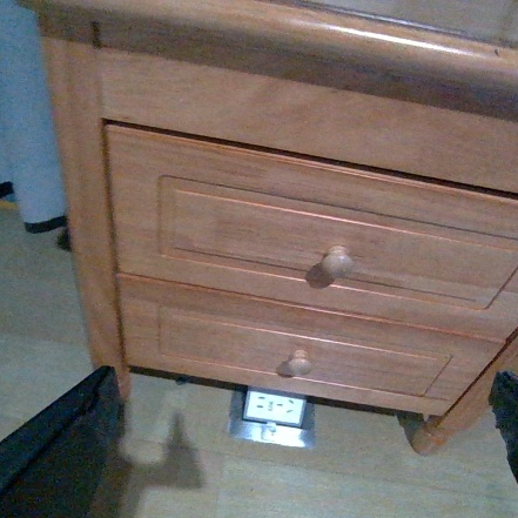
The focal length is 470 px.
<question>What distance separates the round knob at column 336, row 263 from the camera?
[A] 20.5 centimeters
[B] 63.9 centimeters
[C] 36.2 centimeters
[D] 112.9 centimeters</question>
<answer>C</answer>
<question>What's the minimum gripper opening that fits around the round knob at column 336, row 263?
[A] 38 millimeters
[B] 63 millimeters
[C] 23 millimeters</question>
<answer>C</answer>
